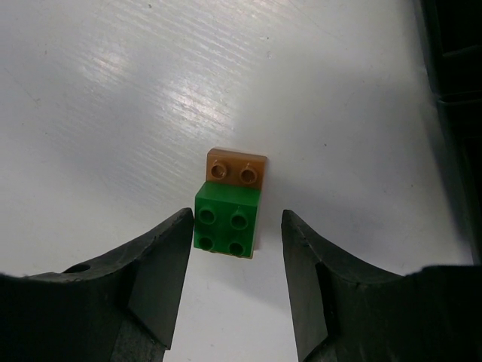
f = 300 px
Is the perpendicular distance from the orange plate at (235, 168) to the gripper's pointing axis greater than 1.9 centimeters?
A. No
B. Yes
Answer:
A.
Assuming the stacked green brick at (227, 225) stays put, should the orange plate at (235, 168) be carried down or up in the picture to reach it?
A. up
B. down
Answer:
B.
